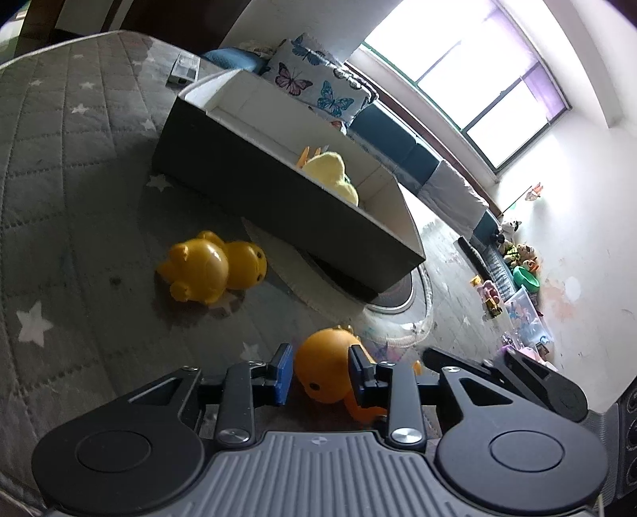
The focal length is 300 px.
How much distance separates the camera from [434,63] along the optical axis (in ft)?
6.61

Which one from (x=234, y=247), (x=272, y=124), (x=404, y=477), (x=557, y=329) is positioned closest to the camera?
(x=404, y=477)

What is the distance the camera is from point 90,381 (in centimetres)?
10.9

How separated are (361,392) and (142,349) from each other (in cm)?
11.8

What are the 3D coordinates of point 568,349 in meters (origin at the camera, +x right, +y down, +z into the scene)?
(1.791, 0.499, 1.542)

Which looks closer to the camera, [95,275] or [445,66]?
[95,275]

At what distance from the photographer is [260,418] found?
0.16m

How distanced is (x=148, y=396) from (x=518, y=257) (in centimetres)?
270.4

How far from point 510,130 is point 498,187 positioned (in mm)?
663

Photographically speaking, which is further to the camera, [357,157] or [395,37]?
[395,37]

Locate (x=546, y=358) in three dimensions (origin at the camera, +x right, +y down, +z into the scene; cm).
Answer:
(167.3, 58.0, 167.7)

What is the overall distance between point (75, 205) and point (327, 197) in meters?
0.20

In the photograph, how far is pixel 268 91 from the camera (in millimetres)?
324

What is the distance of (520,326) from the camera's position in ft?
5.72

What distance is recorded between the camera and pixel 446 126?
2.34 meters

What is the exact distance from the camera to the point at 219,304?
19.0 centimetres

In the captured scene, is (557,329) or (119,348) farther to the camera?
(557,329)

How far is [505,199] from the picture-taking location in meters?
2.51

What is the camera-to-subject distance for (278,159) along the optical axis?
212mm

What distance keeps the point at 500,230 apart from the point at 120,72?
2774 millimetres

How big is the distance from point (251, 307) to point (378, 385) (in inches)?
4.91

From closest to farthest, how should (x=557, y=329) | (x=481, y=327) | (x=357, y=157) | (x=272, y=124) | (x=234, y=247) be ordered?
1. (x=234, y=247)
2. (x=272, y=124)
3. (x=357, y=157)
4. (x=481, y=327)
5. (x=557, y=329)

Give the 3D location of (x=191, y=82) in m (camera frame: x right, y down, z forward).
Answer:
(-0.193, -0.294, 0.337)
